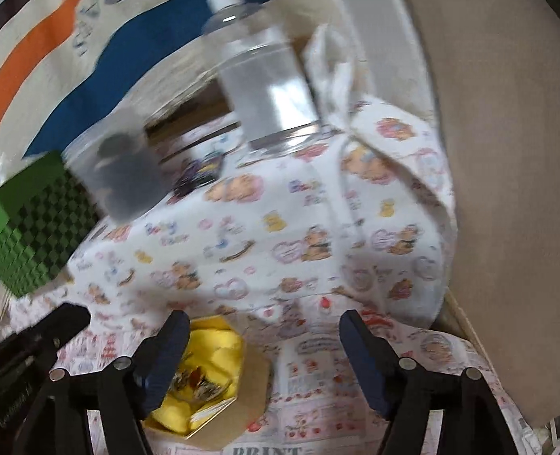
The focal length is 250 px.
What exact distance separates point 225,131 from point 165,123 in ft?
0.360

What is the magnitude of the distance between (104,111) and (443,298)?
18.14 inches

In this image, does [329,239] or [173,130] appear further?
[173,130]

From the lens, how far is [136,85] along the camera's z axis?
0.206m

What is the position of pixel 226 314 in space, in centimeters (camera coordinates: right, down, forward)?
(-6.1, 9.9, 26.5)

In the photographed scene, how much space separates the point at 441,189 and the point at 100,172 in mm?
298

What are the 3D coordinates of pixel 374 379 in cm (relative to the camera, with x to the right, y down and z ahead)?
(3.2, 4.9, 6.6)

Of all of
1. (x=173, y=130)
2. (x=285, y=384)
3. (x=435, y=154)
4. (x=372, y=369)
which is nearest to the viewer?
(x=372, y=369)

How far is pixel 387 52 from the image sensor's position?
0.183 meters

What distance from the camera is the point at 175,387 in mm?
181

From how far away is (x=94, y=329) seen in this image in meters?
0.284

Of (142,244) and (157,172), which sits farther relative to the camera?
(157,172)

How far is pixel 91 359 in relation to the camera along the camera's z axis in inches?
10.06

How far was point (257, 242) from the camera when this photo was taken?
0.216 m

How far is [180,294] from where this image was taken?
9.70 inches

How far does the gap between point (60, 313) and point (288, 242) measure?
196mm

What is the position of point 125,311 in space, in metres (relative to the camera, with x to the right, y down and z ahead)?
(-0.197, 0.104, 0.258)

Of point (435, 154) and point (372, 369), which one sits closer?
point (372, 369)

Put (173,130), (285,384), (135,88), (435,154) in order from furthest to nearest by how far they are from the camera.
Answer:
(173,130), (135,88), (285,384), (435,154)

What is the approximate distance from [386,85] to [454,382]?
26.4 cm

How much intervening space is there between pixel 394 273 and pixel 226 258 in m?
0.180

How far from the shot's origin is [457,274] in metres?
0.191

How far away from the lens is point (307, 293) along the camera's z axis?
0.828ft
